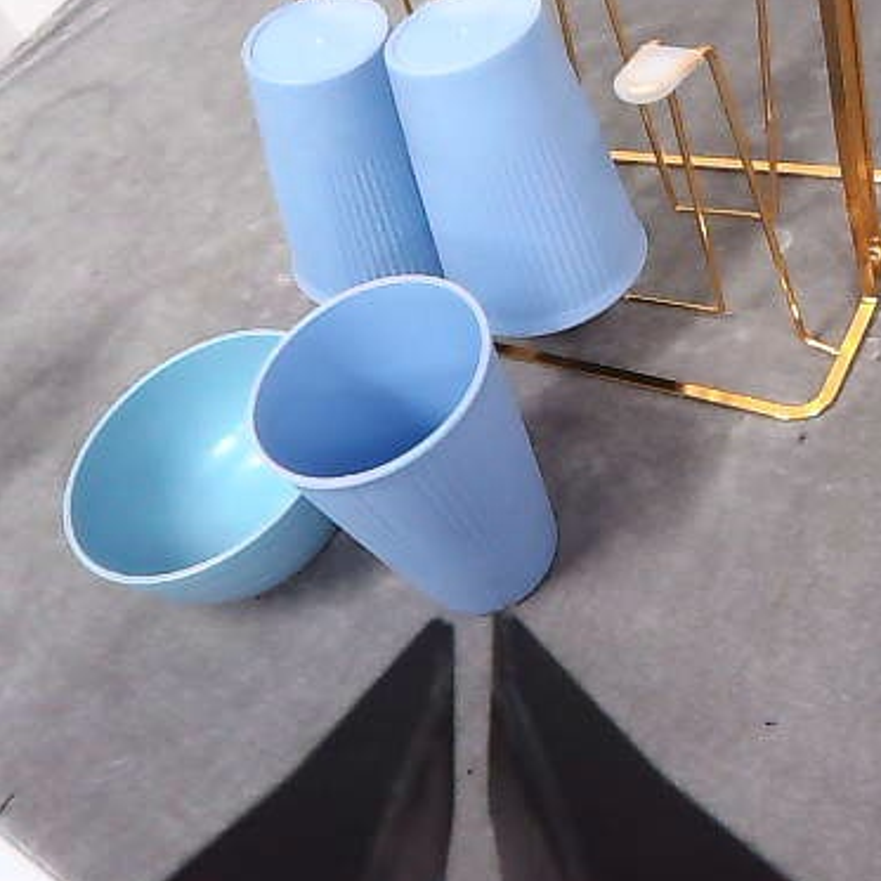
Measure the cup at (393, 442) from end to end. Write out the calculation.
Actual span: about 11.8 cm
Opposite edges: (341, 295), (452, 609)
Span in the image = sqrt((452 - 341)^2 + (609 - 295)^2) = 333 px
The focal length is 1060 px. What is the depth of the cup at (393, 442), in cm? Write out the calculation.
Distance from the camera = focal length * actual span / span in the image = 1060 * 11.8 / 333 = 37.6 cm
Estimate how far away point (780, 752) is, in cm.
31.7
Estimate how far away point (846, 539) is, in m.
0.351
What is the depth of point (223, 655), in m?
0.420
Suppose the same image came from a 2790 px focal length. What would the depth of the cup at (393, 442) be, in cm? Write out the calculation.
Distance from the camera = focal length * actual span / span in the image = 2790 * 11.8 / 333 = 98.9 cm
